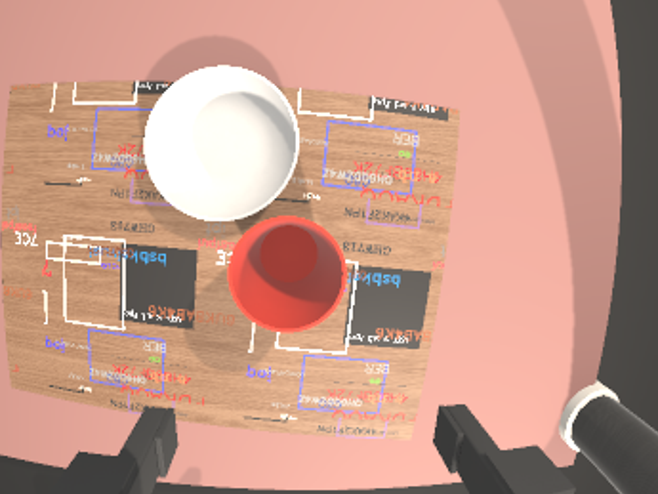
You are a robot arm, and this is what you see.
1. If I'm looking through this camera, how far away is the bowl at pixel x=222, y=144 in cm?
42.7 cm.
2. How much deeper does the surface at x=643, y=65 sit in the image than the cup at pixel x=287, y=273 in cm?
64.2 cm.
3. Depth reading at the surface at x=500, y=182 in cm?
45.8 cm.
